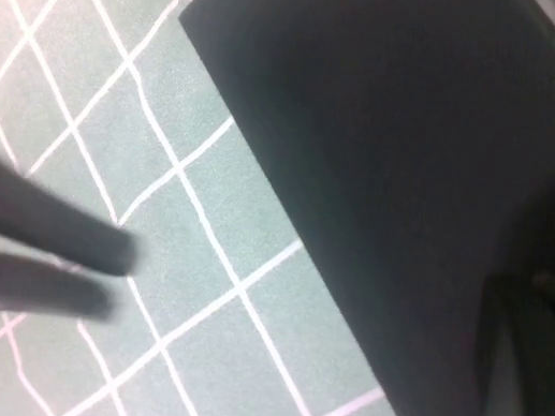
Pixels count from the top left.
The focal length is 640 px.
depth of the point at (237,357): 20.8 cm.
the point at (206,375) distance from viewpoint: 21.6 cm.
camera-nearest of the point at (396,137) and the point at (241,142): The point at (396,137).
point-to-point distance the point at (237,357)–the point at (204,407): 2.4 cm.
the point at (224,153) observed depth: 20.9 cm.
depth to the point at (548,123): 11.8 cm.
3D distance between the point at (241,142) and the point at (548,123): 10.6 cm.
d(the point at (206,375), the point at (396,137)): 11.8 cm.
